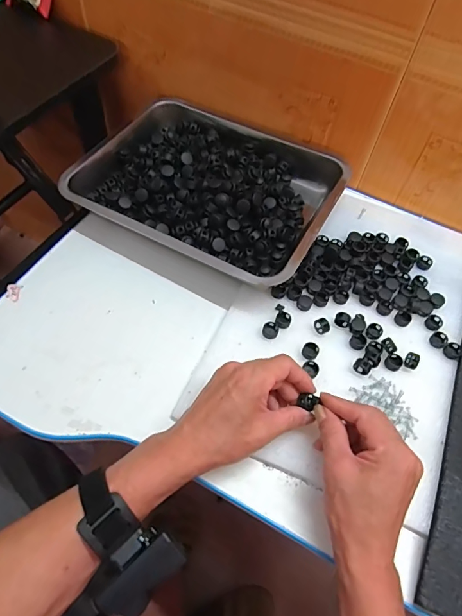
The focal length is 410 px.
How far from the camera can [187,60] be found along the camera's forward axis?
1.890 ft

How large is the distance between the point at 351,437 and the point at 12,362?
13.66 inches

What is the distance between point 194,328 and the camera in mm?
461

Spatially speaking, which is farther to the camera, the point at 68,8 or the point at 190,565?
the point at 190,565

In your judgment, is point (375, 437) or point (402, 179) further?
point (402, 179)

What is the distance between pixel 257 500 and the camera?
0.373 metres

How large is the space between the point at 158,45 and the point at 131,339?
1.375 ft

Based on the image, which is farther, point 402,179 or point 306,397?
point 402,179

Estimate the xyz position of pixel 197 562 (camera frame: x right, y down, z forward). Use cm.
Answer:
(-7.1, 54.0, 87.7)

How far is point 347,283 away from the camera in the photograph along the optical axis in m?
0.484

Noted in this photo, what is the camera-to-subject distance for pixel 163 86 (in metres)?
0.616

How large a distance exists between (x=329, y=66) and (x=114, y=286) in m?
0.365

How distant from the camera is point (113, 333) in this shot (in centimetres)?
45.7

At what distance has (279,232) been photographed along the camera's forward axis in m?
0.498

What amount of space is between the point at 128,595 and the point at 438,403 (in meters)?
0.332

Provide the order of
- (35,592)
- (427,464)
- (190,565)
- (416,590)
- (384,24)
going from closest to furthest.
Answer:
1. (35,592)
2. (416,590)
3. (427,464)
4. (384,24)
5. (190,565)

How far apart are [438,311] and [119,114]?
564 millimetres

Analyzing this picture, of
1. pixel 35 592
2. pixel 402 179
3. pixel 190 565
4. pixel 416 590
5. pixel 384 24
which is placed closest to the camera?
pixel 35 592

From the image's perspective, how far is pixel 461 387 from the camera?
0.428 metres

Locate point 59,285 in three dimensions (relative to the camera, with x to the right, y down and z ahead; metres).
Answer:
(-0.199, -0.026, 0.480)

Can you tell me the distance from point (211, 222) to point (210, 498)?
2.308 ft

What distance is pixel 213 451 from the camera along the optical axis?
339 mm

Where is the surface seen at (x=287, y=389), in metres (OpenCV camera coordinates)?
(0.053, 0.077, 0.388)
